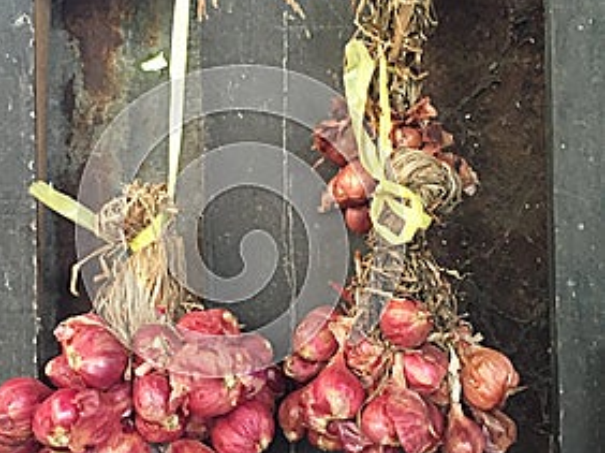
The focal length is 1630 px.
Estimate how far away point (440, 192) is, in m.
0.863
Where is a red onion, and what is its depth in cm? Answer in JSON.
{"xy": [74, 419], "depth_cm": 83.0}
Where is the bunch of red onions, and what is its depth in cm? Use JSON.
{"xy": [144, 419], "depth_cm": 83.4}
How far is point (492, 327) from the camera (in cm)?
102.6
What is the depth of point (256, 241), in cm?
94.7
